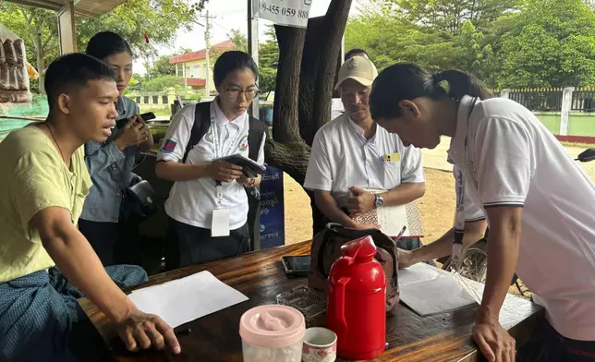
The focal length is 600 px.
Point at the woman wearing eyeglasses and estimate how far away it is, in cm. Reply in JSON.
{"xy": [211, 178], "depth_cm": 223.0}
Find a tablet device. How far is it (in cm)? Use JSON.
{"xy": [245, 164], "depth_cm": 216.3}
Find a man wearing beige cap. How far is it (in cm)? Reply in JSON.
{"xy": [359, 156], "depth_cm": 223.5}
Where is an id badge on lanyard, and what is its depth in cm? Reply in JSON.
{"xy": [460, 200], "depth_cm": 174.1}
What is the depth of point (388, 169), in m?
2.23
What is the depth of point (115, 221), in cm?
224.1
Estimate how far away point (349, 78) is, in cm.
222.3
